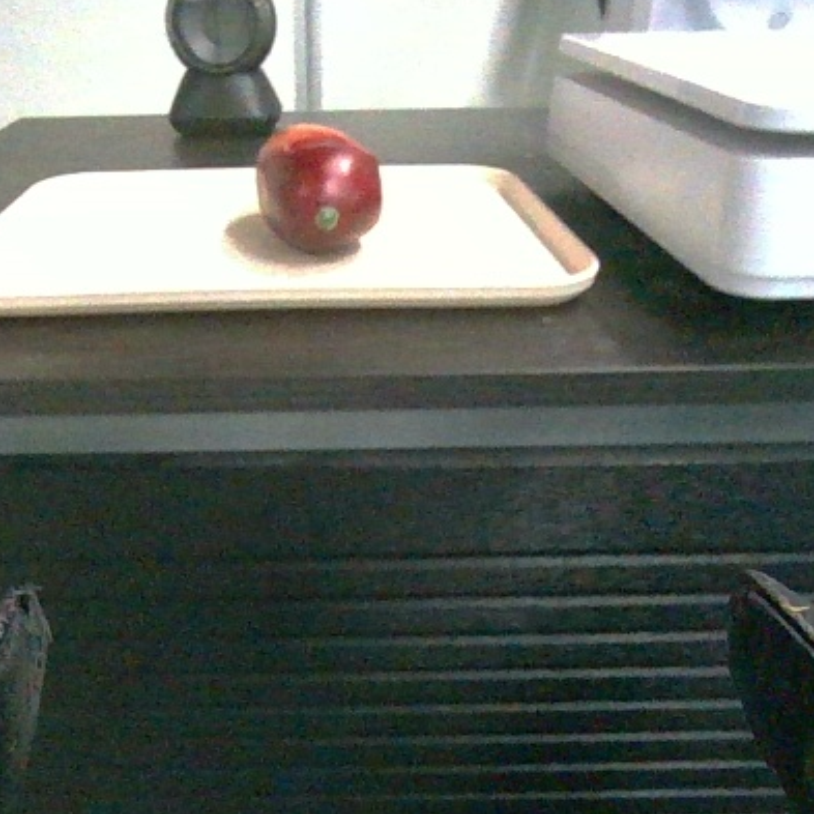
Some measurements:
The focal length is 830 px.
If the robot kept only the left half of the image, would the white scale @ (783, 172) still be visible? no
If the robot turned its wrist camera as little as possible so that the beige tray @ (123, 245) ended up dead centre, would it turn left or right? left
